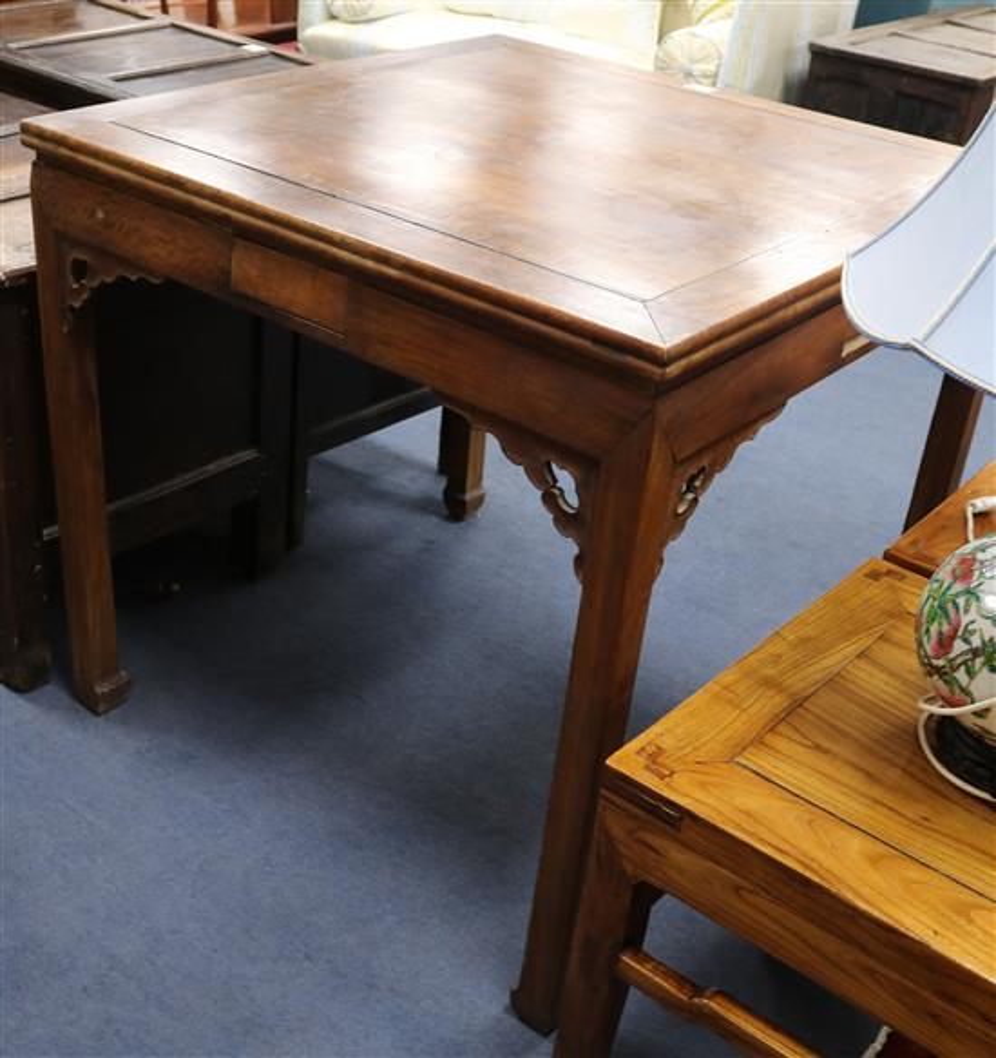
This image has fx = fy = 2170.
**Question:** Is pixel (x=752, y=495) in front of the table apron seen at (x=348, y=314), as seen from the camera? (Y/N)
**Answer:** N

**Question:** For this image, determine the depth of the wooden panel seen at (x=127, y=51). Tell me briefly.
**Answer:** It's about 3.86 m away.

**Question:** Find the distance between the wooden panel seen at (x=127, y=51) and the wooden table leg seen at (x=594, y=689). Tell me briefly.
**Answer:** That's roughly 1.92 m.

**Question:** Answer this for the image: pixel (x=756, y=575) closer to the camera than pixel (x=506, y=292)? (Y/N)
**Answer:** N

